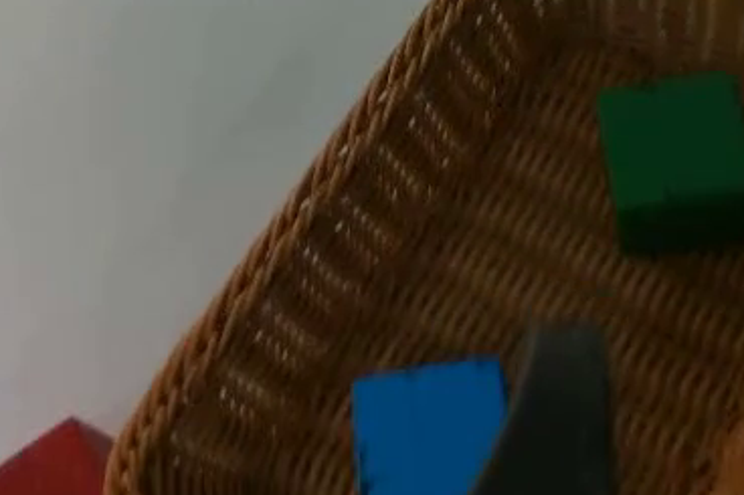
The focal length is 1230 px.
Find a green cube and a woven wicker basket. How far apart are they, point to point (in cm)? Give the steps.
Green cube: at (676, 140), depth ≈ 43.0 cm
Woven wicker basket: at (447, 225), depth ≈ 48.0 cm
Offset in the image plane ≈ 8.9 cm
Depth offset = 48.0 - 43.0 = 5.0 cm
Straight-line distance = √(offset in the image plane² + depth offset²) = √(8.9² + 5.0²) = 10.2 cm
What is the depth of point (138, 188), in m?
0.516
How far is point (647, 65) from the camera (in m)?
0.505
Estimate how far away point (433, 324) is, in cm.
46.2
